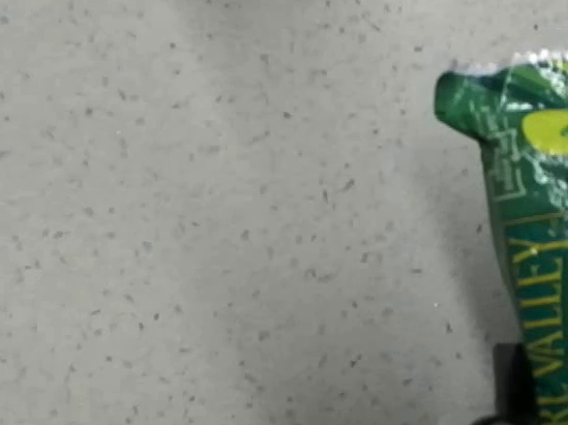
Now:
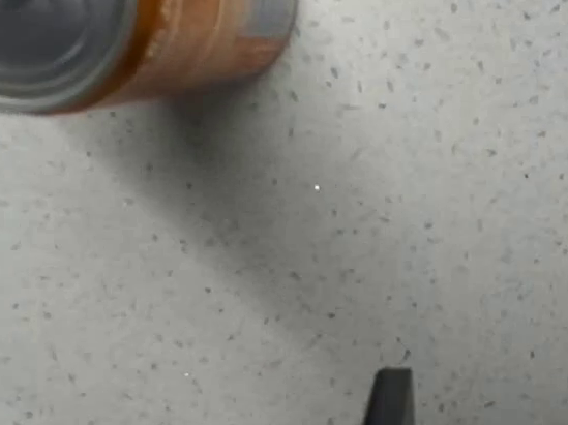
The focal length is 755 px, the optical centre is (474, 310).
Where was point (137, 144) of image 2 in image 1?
out of view
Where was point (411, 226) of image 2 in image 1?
[401, 42]
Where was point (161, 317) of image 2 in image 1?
[116, 59]
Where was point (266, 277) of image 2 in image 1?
[236, 50]
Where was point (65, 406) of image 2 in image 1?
out of view
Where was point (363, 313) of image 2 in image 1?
[320, 123]
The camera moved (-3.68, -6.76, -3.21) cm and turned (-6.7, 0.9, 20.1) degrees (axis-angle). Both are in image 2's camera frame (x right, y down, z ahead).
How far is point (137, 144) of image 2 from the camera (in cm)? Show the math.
Match in image 1: out of view, so can't triangulate
Depth by eye ≈ 25.1 cm
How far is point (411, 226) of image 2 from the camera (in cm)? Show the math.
Match in image 1: (401, 42)
Lens distortion: small
Without the rotation = (401, 42) rotated by (6.7, -0.9, -20.1) degrees = (277, -15)
Disparity in y = -15 − 226 = -241 px
Pixels from centre = -15 − 310 = -325 px
Depth = (focal length × move down − pixels from centre × move ahead) / disparity = (755 × (-6.76) − (-325) × (-3.21)) / (-241) = (-5103.8 − 1043.25) / (-241) = -6147.05 / (-241) = 25.5 cm
